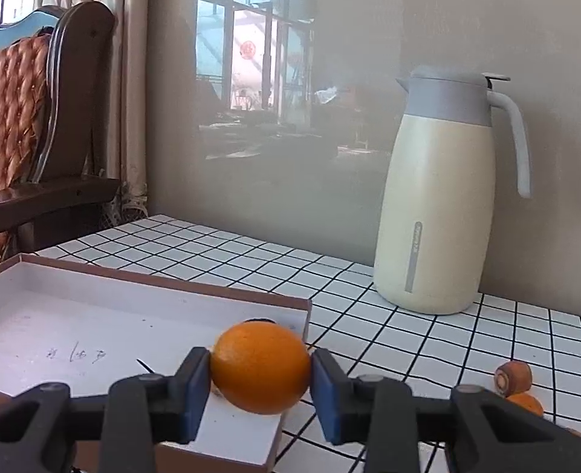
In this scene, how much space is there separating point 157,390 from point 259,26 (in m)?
0.689

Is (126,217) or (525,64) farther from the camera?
(126,217)

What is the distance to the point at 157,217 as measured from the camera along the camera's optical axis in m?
0.798

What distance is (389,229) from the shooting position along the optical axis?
509mm

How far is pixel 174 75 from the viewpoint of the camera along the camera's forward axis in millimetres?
773

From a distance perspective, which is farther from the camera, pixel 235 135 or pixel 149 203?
pixel 149 203

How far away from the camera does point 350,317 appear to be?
0.484 metres

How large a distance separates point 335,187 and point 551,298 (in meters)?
0.356

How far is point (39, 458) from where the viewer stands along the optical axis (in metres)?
0.058

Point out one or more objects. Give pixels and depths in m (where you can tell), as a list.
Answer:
- counter [575,386]: 0.356 m
- cream jug [439,217]: 0.464 m
- small orange fruit [528,403]

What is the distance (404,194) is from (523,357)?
0.217 metres

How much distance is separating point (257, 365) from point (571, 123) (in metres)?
0.550

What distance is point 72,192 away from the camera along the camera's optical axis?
0.696 meters

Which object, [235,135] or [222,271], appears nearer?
[222,271]

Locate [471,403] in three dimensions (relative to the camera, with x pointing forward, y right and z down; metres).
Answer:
(0.084, 0.038, 0.034)

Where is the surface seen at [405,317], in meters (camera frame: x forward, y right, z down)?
(0.489, 0.130, 0.089)

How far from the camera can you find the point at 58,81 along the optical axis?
2.220ft

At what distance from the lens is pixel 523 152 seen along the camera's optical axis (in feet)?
1.419
